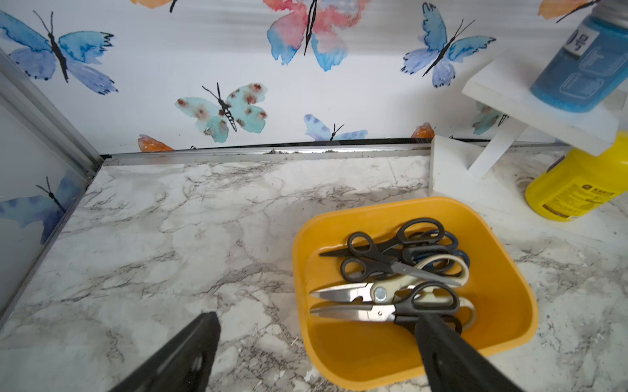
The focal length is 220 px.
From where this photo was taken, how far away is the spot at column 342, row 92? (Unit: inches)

I'd estimate 15.0 in.

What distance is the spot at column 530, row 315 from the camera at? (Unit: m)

The spot at column 530, row 315 sits about 0.221 m away.

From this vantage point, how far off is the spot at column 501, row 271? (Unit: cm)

About 25.5 cm from the camera.

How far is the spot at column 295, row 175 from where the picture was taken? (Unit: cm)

38.9 cm, roughly.

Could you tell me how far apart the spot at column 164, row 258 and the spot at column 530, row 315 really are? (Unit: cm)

It's about 42.7 cm.

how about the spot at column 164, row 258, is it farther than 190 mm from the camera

Yes.

